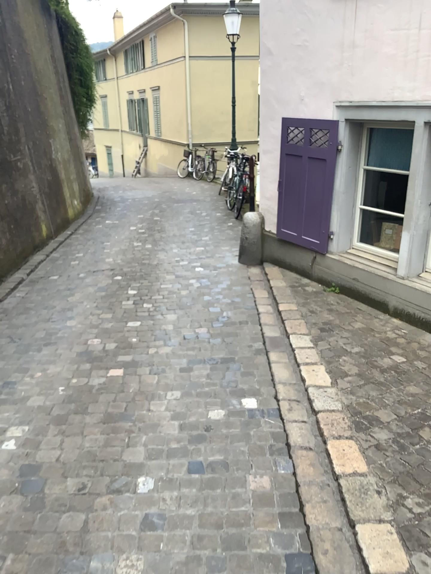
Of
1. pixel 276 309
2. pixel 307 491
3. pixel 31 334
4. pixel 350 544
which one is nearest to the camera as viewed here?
pixel 350 544

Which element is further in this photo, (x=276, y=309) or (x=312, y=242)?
(x=312, y=242)

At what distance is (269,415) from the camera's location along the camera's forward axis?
256 cm

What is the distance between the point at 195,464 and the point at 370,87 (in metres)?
2.93

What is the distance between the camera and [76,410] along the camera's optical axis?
2.63 m

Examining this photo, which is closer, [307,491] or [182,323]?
[307,491]

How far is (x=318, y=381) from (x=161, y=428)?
3.15ft

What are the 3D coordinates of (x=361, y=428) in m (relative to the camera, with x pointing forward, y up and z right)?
(2.38, -0.73, 0.72)

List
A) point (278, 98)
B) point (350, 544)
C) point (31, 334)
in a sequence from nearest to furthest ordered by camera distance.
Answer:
point (350, 544) → point (31, 334) → point (278, 98)

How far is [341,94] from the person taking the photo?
3.82m

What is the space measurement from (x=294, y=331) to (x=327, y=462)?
4.59 feet

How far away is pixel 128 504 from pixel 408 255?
282 cm

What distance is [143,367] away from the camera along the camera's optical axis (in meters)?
3.10

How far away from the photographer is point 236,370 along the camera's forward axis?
3.05 metres

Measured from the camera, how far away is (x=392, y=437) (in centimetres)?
232

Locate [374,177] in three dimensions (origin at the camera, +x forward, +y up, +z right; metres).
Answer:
(4.06, 0.87, 1.35)

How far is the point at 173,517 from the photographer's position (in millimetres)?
1899

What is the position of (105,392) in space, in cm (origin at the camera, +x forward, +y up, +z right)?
(281, -65, -64)

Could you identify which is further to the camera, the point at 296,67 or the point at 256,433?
the point at 296,67

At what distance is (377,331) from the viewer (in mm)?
3496

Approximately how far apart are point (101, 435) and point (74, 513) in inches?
20.2

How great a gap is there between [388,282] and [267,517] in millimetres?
2387

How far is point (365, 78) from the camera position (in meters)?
3.59
